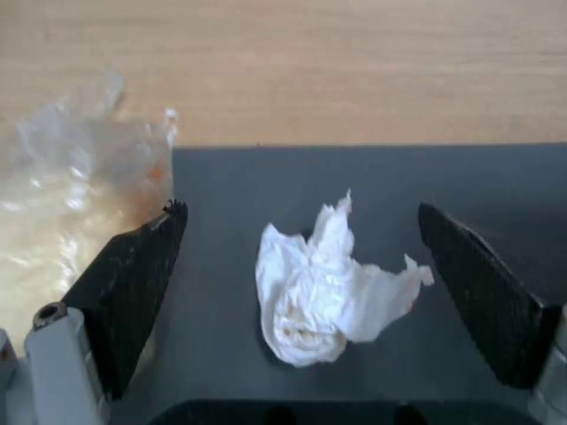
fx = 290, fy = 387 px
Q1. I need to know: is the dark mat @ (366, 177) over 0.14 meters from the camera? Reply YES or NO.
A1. YES.

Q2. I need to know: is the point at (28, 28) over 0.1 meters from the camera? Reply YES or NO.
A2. YES.

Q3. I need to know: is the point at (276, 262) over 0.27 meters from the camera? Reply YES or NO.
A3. NO.

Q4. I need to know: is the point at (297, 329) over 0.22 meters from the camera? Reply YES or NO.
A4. NO.

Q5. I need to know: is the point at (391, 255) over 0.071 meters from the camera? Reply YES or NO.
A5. YES.

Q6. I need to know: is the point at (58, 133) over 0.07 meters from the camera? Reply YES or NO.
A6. YES.

